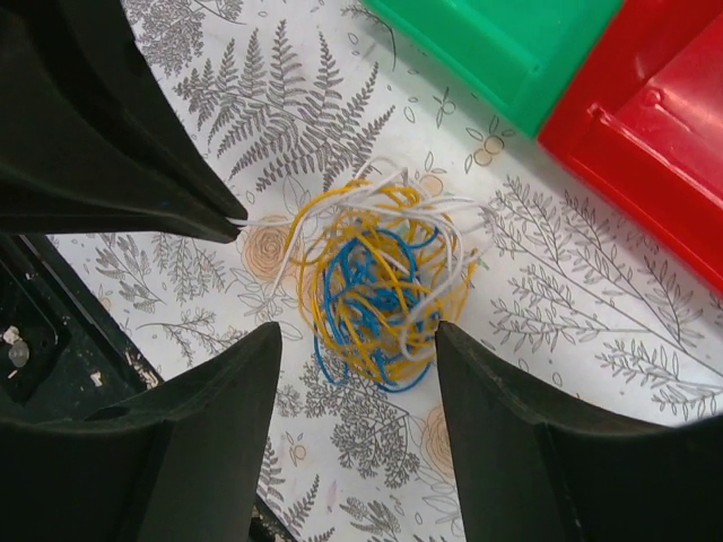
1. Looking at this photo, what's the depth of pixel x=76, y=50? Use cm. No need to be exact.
Depth: 9 centimeters.
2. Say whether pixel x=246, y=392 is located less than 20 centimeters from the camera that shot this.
yes
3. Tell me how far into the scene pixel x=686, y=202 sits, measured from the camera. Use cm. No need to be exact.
15 centimeters.
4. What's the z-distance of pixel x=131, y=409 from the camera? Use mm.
That's 77 millimeters.
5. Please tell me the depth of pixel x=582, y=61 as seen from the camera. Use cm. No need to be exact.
Estimated at 15 centimeters.
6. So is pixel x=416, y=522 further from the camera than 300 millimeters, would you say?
no
